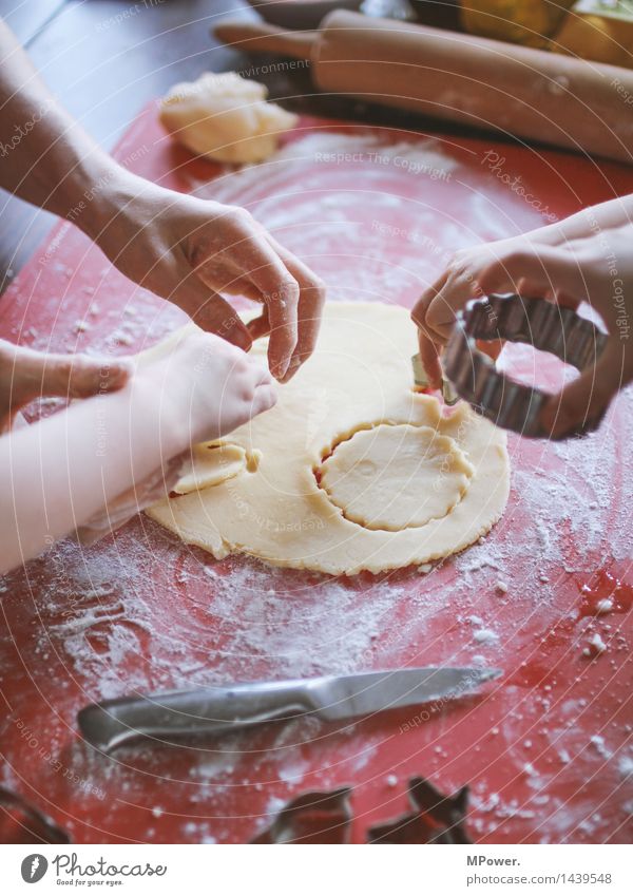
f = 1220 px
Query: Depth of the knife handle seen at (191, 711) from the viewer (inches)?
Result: About 22.5 in from the camera.
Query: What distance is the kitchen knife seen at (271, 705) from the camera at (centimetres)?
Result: The camera is 57.3 cm from the kitchen knife seen at (271, 705).
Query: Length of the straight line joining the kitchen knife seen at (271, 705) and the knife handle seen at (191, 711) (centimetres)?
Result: I get 3.8 cm.
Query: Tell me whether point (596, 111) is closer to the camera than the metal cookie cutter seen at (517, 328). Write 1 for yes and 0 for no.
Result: 0
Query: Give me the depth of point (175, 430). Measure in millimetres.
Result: About 630 mm.
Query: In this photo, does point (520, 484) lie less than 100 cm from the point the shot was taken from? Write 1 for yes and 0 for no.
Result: 1
